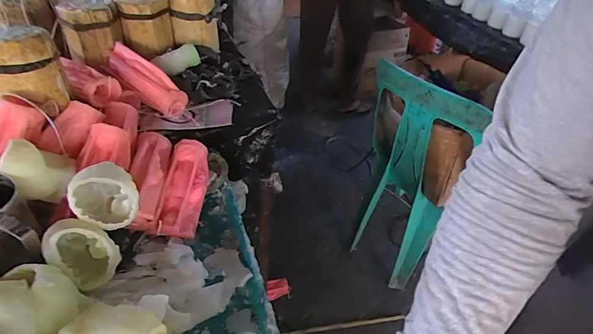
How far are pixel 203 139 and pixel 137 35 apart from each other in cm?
23.3

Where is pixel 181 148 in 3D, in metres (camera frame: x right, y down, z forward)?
(-0.175, -0.028, 0.580)

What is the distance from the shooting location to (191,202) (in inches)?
20.99

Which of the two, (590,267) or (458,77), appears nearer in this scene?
(590,267)

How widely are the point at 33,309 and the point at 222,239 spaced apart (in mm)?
228

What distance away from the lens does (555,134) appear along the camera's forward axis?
270 mm

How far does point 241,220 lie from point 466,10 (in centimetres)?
124.6

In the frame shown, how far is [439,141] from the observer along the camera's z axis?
0.940m

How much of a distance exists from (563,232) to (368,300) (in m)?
0.992

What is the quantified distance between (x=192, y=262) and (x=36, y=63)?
32.8 centimetres

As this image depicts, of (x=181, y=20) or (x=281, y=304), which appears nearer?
(x=181, y=20)

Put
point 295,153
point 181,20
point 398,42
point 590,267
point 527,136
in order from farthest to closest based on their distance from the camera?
point 398,42 → point 295,153 → point 181,20 → point 590,267 → point 527,136

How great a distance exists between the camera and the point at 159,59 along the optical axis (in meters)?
0.665

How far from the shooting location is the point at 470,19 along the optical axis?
1293 mm

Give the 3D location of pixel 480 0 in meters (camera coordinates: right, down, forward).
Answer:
(0.631, -0.569, 1.305)

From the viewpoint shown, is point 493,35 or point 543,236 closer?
point 543,236

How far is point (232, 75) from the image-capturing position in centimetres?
73.9

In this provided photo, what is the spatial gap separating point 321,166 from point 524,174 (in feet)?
4.603

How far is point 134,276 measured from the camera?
45.6 cm

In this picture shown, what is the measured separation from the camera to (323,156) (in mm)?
1732

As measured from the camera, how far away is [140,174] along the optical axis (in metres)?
0.521

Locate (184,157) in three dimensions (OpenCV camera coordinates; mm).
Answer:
(-169, -14, 576)

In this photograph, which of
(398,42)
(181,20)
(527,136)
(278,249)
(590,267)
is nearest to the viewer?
(527,136)
